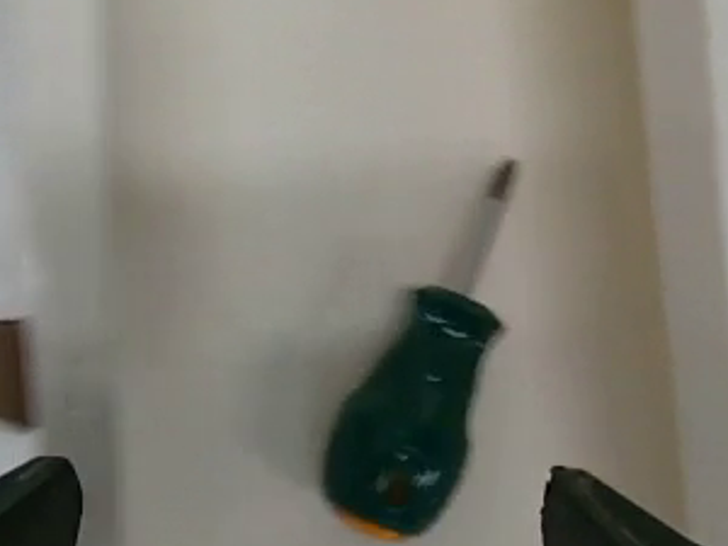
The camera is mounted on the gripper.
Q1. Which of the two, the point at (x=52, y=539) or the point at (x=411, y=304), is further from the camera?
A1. the point at (x=411, y=304)

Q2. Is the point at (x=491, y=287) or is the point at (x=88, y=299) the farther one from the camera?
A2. the point at (x=491, y=287)

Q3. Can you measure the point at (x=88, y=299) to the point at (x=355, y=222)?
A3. 98 millimetres

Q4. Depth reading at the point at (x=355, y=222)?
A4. 238 millimetres

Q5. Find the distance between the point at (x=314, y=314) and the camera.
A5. 234 millimetres

